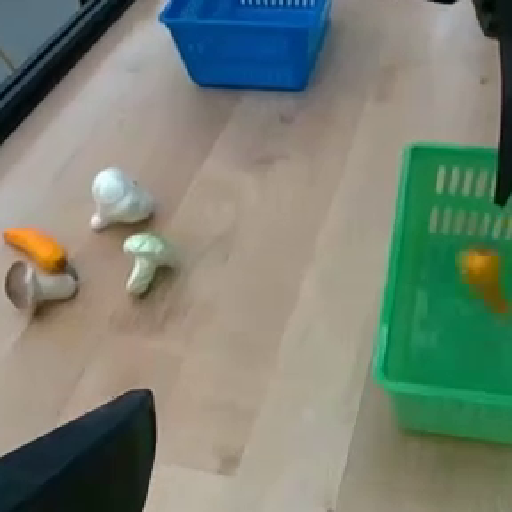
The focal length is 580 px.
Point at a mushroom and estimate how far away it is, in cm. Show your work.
Pixel: (152, 251)
Edge pixels: (147, 232), (151, 282)
Size in pixels = sqrt((151 - 147)**2 + (282 - 232)**2) = 50 px
True size ~ 2.7 cm
Distance = focal length * true size / size in pixels = 580 * 2.7 / 50 = 31.3 cm
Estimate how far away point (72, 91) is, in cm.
46.0
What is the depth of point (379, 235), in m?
0.342
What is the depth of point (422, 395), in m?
0.214
